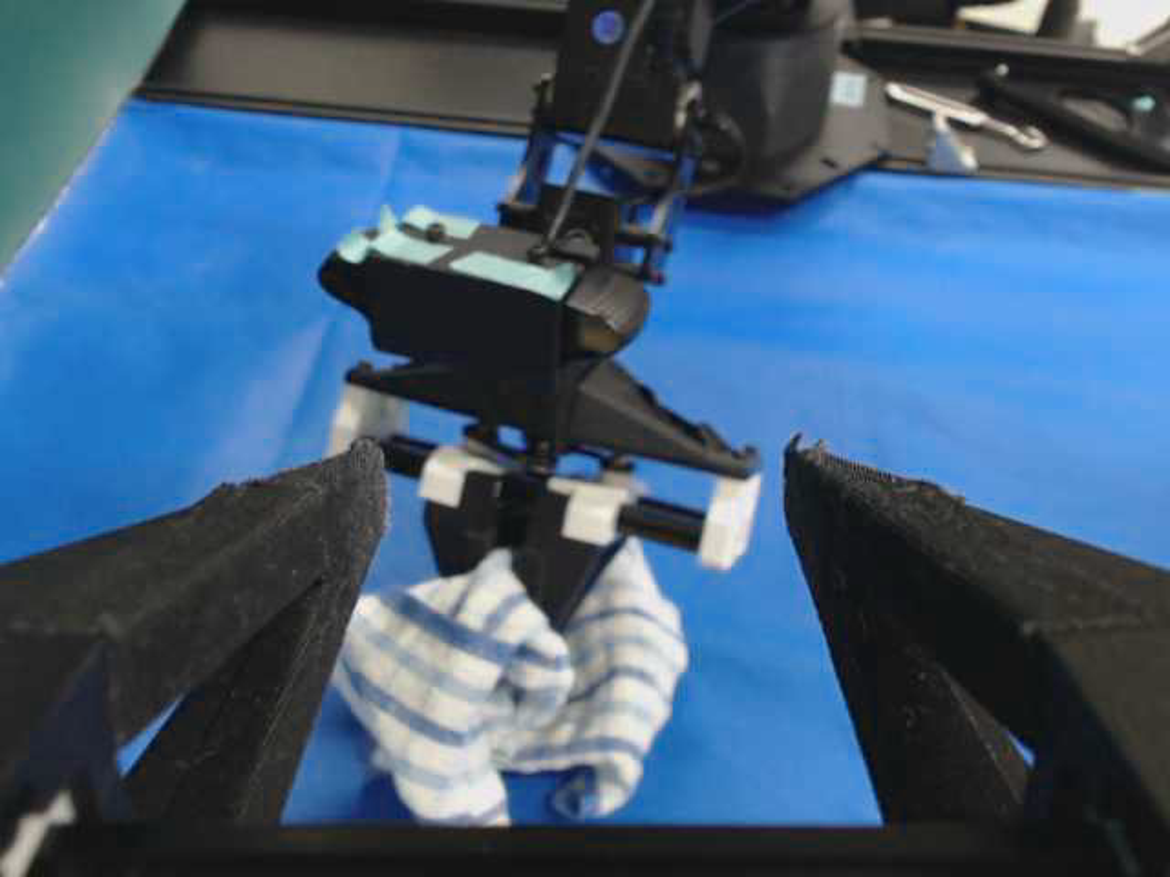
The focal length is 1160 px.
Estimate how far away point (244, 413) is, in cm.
55.0
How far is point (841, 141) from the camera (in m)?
0.72
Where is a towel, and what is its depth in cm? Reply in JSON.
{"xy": [465, 689], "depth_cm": 36.3}
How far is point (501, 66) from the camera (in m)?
0.81
